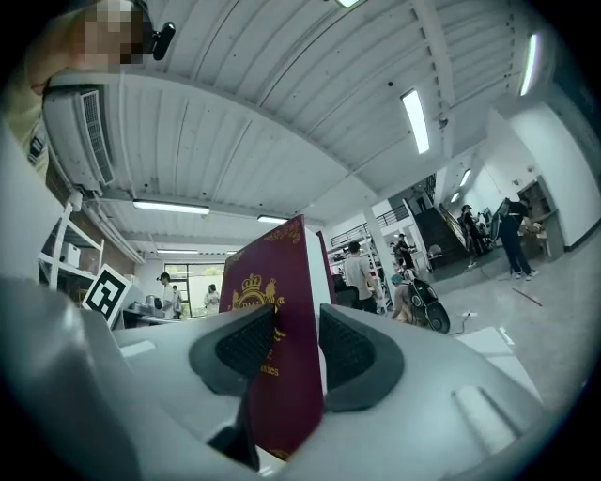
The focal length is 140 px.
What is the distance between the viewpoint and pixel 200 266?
5.213 m

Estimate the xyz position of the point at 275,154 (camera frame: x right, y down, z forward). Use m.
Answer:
(-0.308, -1.181, 1.919)

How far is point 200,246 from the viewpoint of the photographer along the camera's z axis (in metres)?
4.058

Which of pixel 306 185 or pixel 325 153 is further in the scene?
pixel 306 185

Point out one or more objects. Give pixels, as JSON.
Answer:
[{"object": "cover", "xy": [281, 319]}]

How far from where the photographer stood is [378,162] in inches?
93.89

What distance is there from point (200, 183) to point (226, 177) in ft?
1.591

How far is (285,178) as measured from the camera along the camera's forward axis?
246.7cm

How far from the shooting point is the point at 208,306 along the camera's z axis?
387.2cm

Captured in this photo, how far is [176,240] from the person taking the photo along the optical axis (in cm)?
340.6

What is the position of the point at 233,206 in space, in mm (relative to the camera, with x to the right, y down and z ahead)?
(-1349, -616, 2866)

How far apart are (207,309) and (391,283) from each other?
212.14 inches

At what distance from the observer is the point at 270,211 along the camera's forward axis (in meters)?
3.451

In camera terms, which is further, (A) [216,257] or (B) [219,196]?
(A) [216,257]

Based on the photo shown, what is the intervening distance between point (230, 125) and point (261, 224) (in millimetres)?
2844

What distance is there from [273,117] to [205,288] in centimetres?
621.1

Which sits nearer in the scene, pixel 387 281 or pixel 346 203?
pixel 387 281

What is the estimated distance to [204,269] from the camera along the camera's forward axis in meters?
5.273
